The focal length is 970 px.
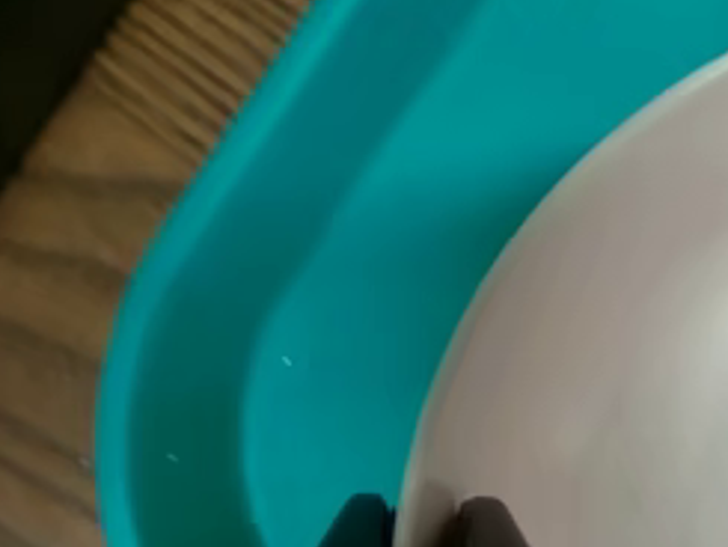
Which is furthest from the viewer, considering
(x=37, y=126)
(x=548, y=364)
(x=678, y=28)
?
(x=37, y=126)

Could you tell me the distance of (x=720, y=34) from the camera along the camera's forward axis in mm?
129

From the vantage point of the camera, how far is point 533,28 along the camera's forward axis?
5.33 inches

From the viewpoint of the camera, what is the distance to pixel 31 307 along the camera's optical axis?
0.526 ft

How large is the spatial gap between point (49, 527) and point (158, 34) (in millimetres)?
80

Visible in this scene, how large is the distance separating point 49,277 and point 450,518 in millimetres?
93

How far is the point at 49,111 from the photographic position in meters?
0.157

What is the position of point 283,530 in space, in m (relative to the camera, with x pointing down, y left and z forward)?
(0.037, 0.011, 0.143)

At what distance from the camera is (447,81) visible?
0.455ft

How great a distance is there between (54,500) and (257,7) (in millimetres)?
84

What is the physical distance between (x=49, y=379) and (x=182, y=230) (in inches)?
1.67

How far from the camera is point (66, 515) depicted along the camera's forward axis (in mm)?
157

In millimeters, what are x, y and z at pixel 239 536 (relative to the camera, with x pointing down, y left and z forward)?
(37, 17, 141)

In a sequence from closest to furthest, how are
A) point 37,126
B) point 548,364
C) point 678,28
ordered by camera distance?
1. point 548,364
2. point 678,28
3. point 37,126

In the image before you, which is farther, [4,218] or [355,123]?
[4,218]

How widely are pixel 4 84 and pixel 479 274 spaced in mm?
75

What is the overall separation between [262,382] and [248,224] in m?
0.024

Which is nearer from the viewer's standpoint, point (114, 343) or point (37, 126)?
point (114, 343)

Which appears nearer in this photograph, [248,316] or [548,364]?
[548,364]

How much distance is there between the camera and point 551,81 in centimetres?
13.4

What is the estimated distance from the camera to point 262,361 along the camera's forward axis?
0.144m

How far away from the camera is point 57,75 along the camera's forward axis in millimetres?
152

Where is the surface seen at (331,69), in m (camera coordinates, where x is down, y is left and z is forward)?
(-0.028, 0.004, 0.131)
